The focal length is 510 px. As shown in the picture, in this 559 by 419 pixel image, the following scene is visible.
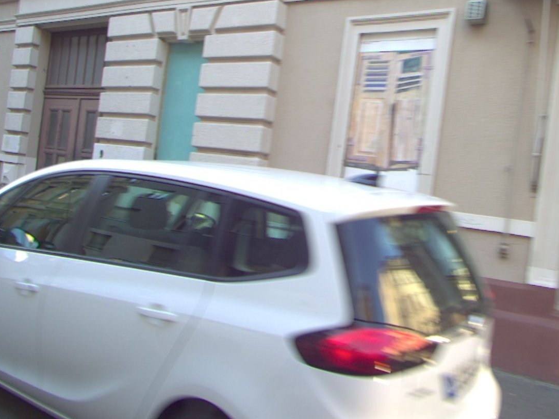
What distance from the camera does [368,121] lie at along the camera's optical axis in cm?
614

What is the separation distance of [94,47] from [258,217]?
8497 millimetres

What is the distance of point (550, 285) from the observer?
477 centimetres

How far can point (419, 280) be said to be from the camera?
3004mm

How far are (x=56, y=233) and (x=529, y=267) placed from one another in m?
4.22

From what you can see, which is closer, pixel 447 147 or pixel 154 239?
pixel 154 239

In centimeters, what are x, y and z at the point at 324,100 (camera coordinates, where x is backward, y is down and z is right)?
(-645, -133, 58)

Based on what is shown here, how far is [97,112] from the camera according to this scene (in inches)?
371

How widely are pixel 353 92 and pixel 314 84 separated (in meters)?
0.56

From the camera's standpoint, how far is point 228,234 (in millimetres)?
2305

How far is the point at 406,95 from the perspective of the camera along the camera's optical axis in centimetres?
587

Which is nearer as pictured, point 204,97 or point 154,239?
point 154,239

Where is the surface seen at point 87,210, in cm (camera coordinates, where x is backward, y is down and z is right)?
(-290, 0, -104)

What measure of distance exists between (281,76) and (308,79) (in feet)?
1.48

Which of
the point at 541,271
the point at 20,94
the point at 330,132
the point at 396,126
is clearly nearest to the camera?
the point at 541,271

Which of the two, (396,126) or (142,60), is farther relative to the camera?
(142,60)

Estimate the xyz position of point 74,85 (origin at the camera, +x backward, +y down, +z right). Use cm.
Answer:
(-988, -224, -380)

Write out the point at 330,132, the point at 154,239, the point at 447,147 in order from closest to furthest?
the point at 154,239 < the point at 447,147 < the point at 330,132

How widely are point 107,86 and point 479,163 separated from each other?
20.3 feet

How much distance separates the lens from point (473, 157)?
528cm

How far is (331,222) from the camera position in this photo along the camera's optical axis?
6.81 ft

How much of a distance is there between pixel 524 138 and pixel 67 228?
4279mm

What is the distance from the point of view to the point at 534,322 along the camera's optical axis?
4764mm
